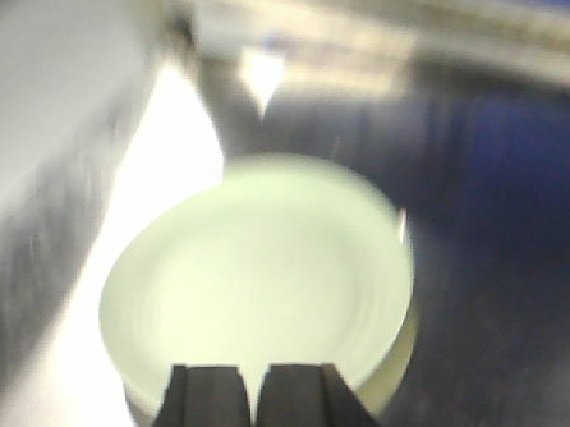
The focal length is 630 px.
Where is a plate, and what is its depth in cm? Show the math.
Pixel: (257, 284)
Edges: (99, 302), (413, 280)
Apparent span = √((413 - 99)² + (302 - 280)²) = 315 px
Real span ≈ 21.9 cm
Distance = focal length × real span / apparent span = 630 × 21.9 / 315 = 43.8 cm
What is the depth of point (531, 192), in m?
0.481
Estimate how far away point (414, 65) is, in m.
0.604
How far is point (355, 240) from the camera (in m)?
0.446
